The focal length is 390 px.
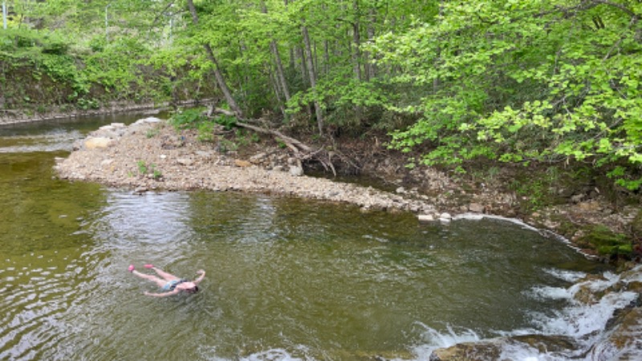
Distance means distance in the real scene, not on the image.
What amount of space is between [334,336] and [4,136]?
2076 centimetres

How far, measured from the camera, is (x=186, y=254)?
8.06 m

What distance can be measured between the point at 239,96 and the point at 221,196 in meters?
8.45

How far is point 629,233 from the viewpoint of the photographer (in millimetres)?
8477

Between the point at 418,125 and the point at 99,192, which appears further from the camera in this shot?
the point at 99,192

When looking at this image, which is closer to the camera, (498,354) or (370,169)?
(498,354)

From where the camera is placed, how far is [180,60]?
1388 centimetres

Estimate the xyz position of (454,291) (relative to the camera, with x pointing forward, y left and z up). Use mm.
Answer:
(6906, -2353, -1957)

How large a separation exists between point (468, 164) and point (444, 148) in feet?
14.3

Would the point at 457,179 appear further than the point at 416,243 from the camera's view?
Yes

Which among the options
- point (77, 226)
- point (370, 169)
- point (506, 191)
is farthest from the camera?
point (370, 169)

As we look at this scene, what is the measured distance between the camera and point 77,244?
8.32 metres

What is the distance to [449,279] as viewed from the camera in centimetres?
731

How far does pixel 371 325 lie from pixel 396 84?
9.77m

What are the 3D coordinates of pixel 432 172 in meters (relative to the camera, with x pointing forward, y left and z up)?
(12.87, -3.67, 0.25)

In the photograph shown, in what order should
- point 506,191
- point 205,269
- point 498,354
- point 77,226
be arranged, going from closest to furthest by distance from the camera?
1. point 498,354
2. point 205,269
3. point 77,226
4. point 506,191

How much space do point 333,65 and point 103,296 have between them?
12.6m

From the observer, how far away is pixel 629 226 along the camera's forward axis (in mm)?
8719

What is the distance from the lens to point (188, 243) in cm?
858

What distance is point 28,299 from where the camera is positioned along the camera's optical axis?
20.8ft

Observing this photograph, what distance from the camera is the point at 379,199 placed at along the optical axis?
11.3 metres

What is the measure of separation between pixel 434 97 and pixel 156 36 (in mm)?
11430

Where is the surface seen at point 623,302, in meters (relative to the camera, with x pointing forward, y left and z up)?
(6.03, -4.64, -1.87)
